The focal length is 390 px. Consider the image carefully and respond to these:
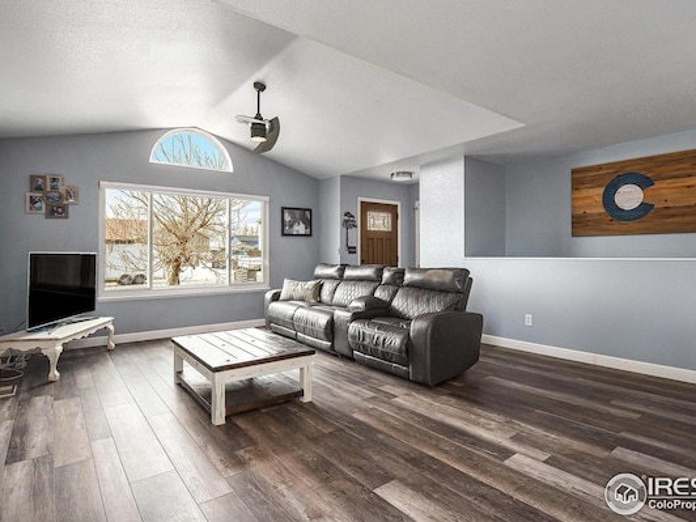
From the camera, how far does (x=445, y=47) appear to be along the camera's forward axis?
260cm

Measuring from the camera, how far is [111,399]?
3.10 metres

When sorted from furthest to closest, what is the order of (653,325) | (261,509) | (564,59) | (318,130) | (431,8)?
(318,130) > (653,325) > (564,59) > (431,8) > (261,509)

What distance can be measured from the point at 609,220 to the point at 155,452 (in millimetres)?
5122

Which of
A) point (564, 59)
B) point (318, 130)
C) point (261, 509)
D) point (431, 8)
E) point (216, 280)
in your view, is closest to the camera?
point (261, 509)

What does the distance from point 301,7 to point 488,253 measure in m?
4.20

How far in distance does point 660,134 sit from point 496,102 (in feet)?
6.97

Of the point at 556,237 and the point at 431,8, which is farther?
the point at 556,237

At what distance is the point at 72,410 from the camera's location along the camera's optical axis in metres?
2.91

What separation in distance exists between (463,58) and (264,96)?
2.48 metres

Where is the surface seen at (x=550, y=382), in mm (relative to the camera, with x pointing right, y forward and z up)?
(1784, 3466, -1076)

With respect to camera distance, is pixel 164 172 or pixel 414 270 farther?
pixel 164 172

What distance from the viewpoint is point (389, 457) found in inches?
86.5

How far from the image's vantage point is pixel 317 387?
3360 millimetres

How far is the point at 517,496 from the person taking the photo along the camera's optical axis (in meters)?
1.83

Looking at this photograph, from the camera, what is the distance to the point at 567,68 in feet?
9.36

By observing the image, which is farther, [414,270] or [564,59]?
[414,270]

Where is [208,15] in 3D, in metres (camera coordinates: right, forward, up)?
(-1.00, 2.80, 1.76)

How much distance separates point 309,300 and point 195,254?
76.1 inches

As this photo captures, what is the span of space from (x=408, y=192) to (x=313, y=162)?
7.35ft

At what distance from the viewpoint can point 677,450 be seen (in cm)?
225

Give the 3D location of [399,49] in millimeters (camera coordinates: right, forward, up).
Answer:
(343, 2607, 1412)

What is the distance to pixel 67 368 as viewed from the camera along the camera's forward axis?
3.98 meters
